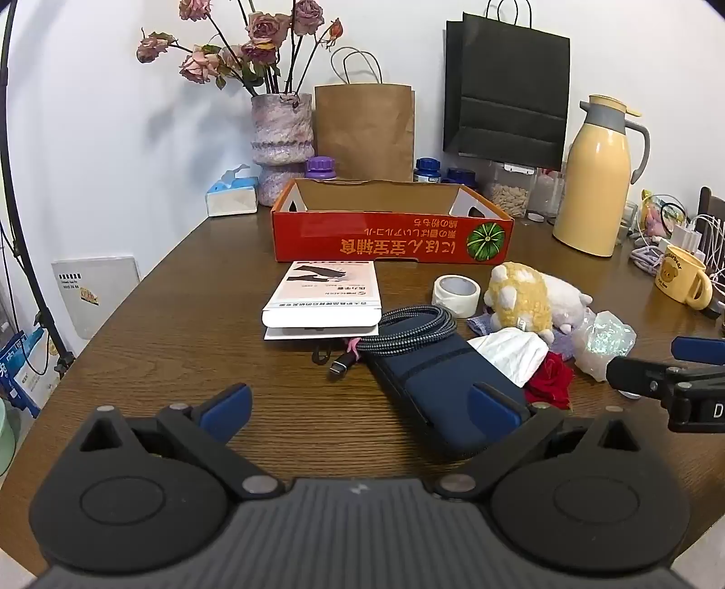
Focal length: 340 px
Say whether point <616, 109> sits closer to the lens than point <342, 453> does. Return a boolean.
False
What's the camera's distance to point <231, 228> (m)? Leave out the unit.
0.559
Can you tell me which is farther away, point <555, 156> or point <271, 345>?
point <555, 156>
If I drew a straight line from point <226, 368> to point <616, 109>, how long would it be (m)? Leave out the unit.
0.729
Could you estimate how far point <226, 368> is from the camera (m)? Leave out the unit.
0.267
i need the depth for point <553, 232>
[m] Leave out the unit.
0.610
